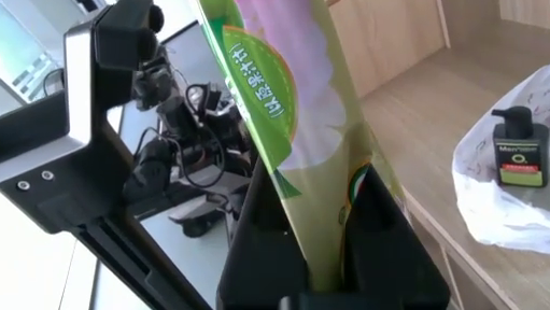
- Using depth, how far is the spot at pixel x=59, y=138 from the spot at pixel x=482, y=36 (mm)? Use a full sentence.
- The vector from the spot at pixel x=59, y=138 to the spot at pixel x=482, y=36 has a length of 934 millimetres.
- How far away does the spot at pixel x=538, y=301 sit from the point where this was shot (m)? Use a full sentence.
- The estimated depth of the spot at pixel x=538, y=301 from the camera is 0.423 metres.
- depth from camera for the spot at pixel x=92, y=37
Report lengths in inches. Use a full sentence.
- Seen from the camera, the spot at pixel x=92, y=37 lies at a depth of 7.9 inches.
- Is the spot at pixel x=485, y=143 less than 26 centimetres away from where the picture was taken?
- no
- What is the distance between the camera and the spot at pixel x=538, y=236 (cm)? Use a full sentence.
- In this image, the depth of the spot at pixel x=538, y=236 is roughly 41.9 centimetres.
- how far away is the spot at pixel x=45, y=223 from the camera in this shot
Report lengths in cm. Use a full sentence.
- In this image, the depth of the spot at pixel x=45, y=223 is roughly 27.7 centimetres.
